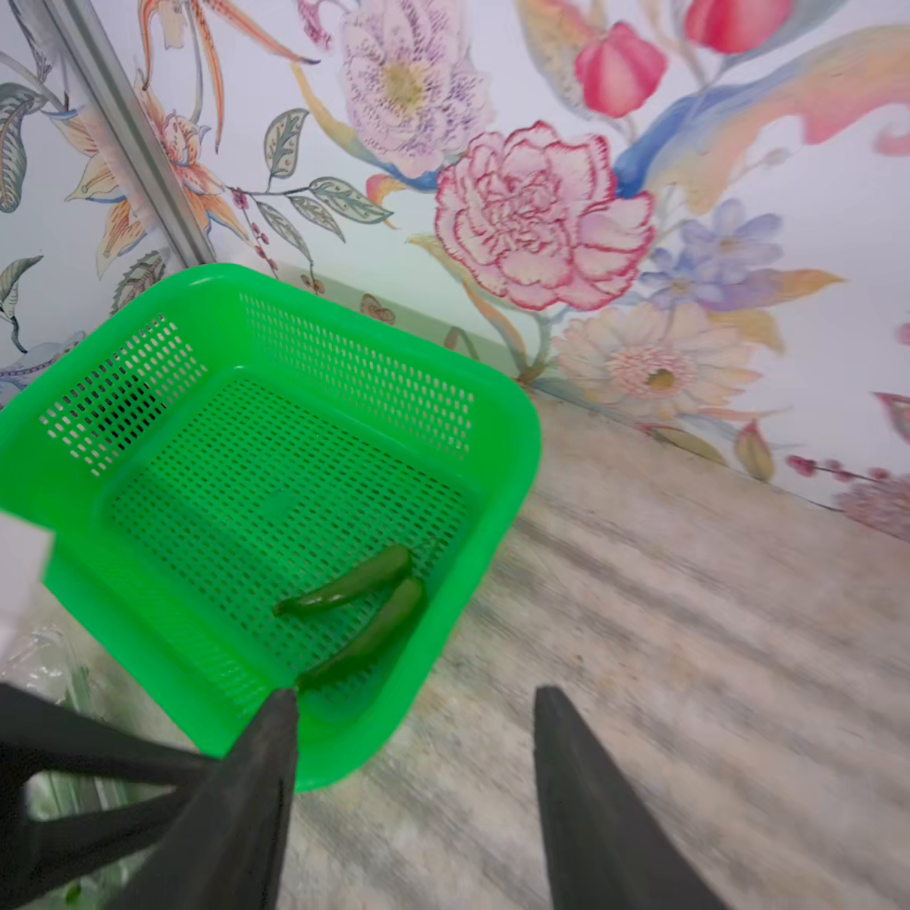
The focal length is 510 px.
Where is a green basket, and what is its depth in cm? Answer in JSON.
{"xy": [251, 437], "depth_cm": 47.9}
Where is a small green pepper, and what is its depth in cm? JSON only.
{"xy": [382, 570], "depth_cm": 36.7}
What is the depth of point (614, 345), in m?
0.383
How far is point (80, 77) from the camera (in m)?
0.479
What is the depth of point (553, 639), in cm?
35.1
